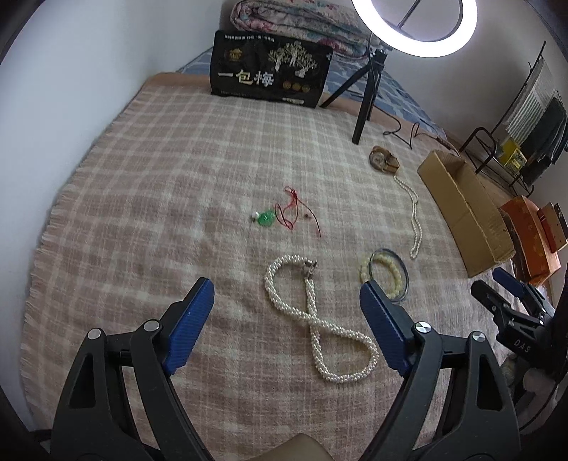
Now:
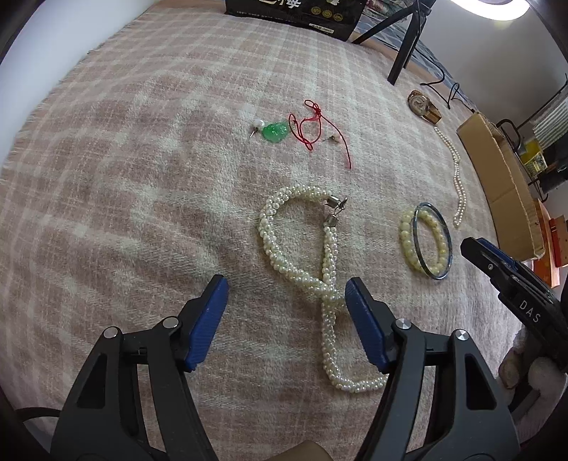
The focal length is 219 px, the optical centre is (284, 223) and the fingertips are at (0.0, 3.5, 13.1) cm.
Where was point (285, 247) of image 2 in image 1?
[282, 295]
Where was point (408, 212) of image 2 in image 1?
[366, 259]
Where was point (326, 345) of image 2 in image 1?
[315, 352]
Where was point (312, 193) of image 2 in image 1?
[295, 260]
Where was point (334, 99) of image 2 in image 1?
[306, 179]
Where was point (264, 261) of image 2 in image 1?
[270, 305]
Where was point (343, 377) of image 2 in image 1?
[330, 372]
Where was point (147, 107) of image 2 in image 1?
[173, 204]
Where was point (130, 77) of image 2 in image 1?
[150, 174]
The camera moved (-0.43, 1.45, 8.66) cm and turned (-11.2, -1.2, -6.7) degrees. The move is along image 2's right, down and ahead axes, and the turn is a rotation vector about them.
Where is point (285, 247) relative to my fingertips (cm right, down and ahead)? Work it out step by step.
In image 1: (282, 295)
Lens distortion: small
With the camera's turn undone = (282, 295) rotated by (11.2, 1.2, 6.7) degrees = (281, 250)
Shift in x = 281 - 285 = -4 px, too small to triangulate
Depth by eye ≈ 13.1 cm
Right of the camera = (x - centre x) × depth / focal length = (285 - 284) × 13.1 / 219 = 0.1 cm
Down from the camera = (y - centre y) × depth / focal length = (247 - 223) × 13.1 / 219 = 1.4 cm
From the fingertips = (right, down, depth) - fingertips = (0.1, 1.4, 13.1) - (0.0, 3.5, 13.1) = (0.1, -2.1, 0.0) cm
Between the fingers? no
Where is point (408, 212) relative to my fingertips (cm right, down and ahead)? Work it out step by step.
In image 1: (366, 259)
Lens distortion: too large to triangulate
Depth by eye ≈ 16.7 cm
Right of the camera ≈ 10.7 cm
Down from the camera ≈ -1.0 cm
From the fingertips = (right, down, depth) - fingertips = (10.7, -1.0, 16.7) - (0.0, 3.5, 13.1) = (10.7, -4.5, 3.6) cm
Between the fingers? no
